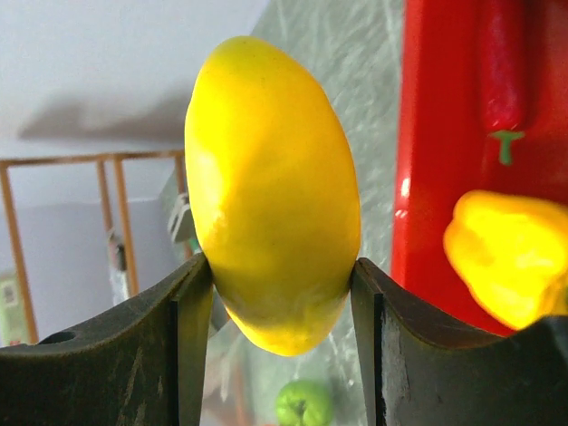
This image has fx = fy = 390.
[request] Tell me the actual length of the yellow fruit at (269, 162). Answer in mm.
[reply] 109
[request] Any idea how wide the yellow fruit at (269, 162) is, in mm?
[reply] 49
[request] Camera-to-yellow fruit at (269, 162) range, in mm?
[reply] 101
